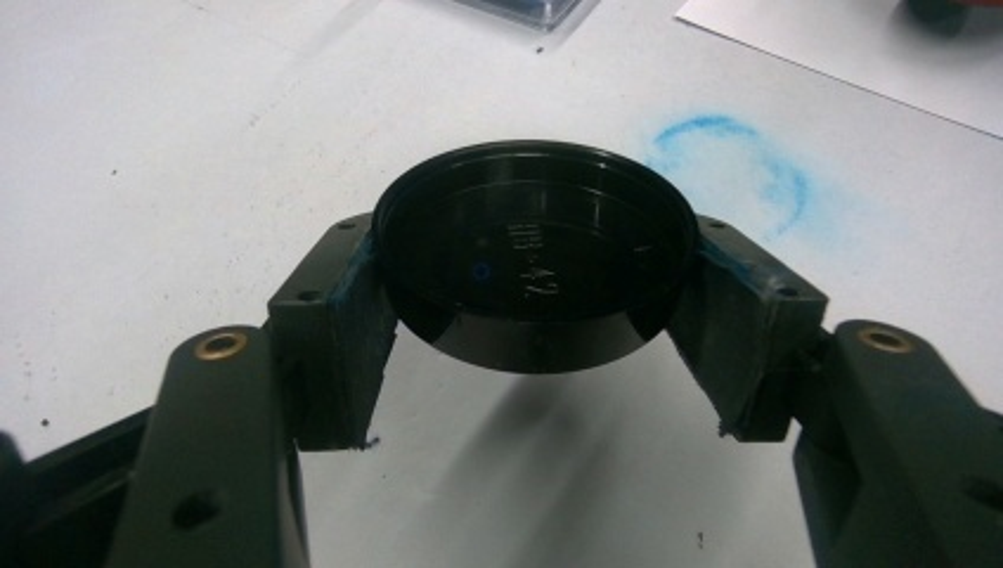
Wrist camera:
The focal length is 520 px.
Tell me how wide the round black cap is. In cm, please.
4.9

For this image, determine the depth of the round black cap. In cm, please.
9.7

